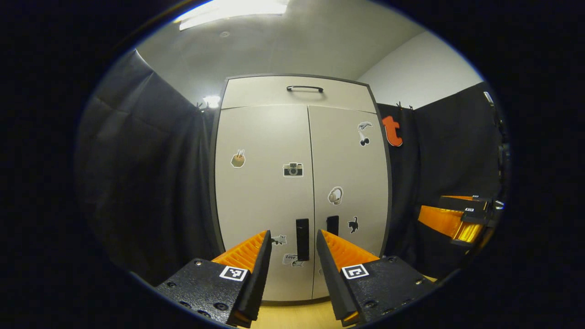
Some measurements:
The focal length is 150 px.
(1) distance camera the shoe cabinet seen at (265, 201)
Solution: 32.5 cm
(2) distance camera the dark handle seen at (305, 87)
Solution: 38.9 cm
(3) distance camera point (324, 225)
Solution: 32.7 cm
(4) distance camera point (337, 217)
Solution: 30.2 cm
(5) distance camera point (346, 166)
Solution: 34.9 cm
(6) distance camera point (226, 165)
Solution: 33.0 cm
